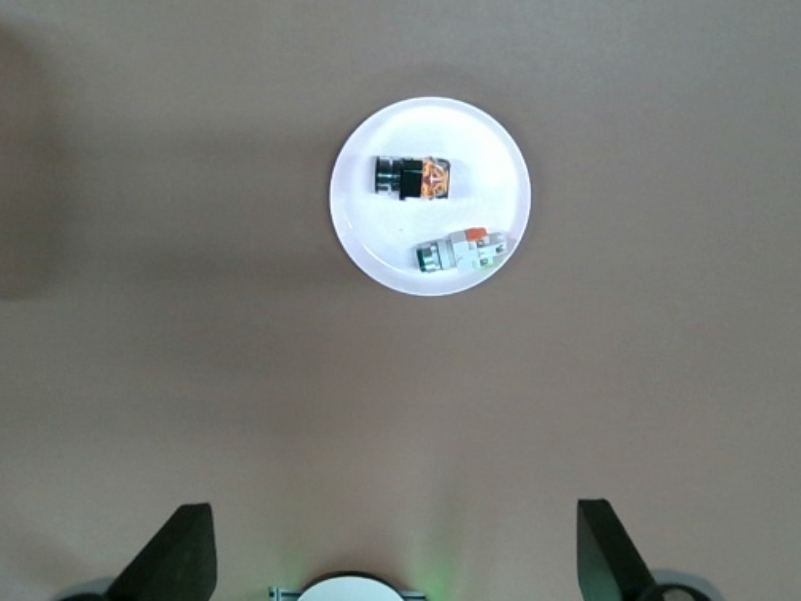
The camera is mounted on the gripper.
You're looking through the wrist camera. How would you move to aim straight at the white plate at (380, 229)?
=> Go 38 mm to the left and 66 mm up.
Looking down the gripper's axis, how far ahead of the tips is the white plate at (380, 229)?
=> 433 mm more.
